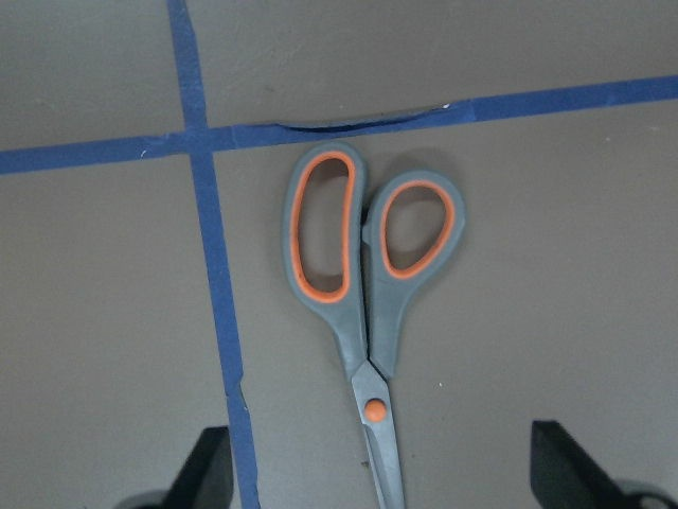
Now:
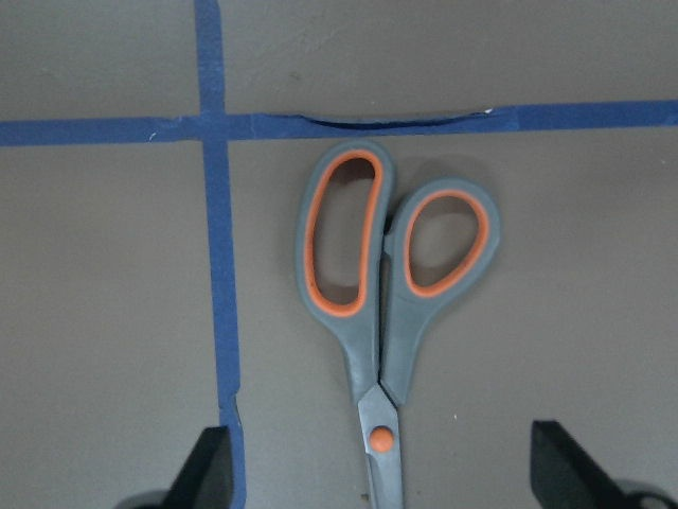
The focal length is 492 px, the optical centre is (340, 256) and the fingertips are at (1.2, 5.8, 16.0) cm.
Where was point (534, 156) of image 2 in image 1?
[491, 143]
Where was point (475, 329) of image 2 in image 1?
[451, 304]
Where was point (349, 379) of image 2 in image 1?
[341, 358]
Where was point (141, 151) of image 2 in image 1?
[134, 168]
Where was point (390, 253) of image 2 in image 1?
[368, 242]
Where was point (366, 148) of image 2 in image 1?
[338, 150]
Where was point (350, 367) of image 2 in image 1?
[341, 347]
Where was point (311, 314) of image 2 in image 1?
[302, 303]
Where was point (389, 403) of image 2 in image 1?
[379, 377]
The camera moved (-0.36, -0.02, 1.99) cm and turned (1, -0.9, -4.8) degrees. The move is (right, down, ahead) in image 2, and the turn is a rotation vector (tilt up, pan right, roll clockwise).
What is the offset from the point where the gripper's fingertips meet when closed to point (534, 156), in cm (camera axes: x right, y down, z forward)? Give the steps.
In image 1: (491, 143)
Lens distortion: small
Corrected for the turn = (491, 143) rotated by (-1, 0.9, 4.8) degrees = (508, 165)
Parallax in x = 508 - 534 = -26 px
Pixels from centre = 508 - 340 = 168 px
Depth = (focal length × move right - pixels from centre × move ahead) / parallax = (492 × (-0.36) - 168 × 1.99) / (-26) = (-177.12 - 334.32) / (-26) = -511.44 / (-26) = 19.7 cm
Right of the camera = (x - centre x) × depth / focal length = (534 - 340) × 19.7 / 492 = 7.8 cm
Down from the camera = (y - centre y) × depth / focal length = (156 - 256) × 19.7 / 492 = -4.0 cm
From the fingertips = (right, down, depth) - fingertips = (7.8, -4.0, 19.7) - (1.2, 5.8, 16.0) = (6.6, -9.8, 3.7) cm
Between the fingers? no
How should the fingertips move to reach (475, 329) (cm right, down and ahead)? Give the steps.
In image 1: (451, 304)
Lens distortion: small
Corrected for the turn = (451, 304) rotated by (-1, 0.9, 4.8) degrees = (455, 322)
Parallax in x = 455 - 475 = -20 px
Pixels from centre = 455 - 340 = 115 px
Depth = (focal length × move right - pixels from centre × move ahead) / parallax = (492 × (-0.36) - 115 × 1.99) / (-20) = (-177.12 - 228.85) / (-20) = -405.97 / (-20) = 20.3 cm
Right of the camera = (x - centre x) × depth / focal length = (475 - 340) × 20.3 / 492 = 5.6 cm
Down from the camera = (y - centre y) × depth / focal length = (329 - 256) × 20.3 / 492 = 3.0 cm
From the fingertips = (right, down, depth) - fingertips = (5.6, 3.0, 20.3) - (1.2, 5.8, 16.0) = (4.4, -2.8, 4.3) cm
Between the fingers? no
